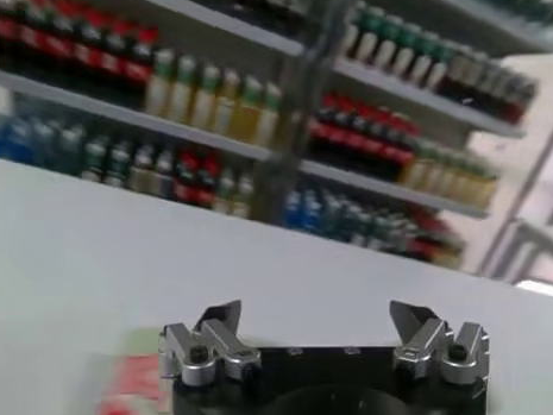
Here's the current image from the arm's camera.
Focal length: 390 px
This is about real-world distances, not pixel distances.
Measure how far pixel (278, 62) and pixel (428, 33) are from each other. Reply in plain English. Looks like 0.57m.
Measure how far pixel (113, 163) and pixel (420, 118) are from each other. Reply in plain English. Looks like 1.33m.
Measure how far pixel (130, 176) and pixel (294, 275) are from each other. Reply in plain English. Looks like 1.00m.
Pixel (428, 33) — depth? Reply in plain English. That's 1.37m.
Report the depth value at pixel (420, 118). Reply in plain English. Somewhere near 1.79m.
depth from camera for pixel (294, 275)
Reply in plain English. 0.50m.
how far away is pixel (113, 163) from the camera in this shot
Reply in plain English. Maybe 1.32m.
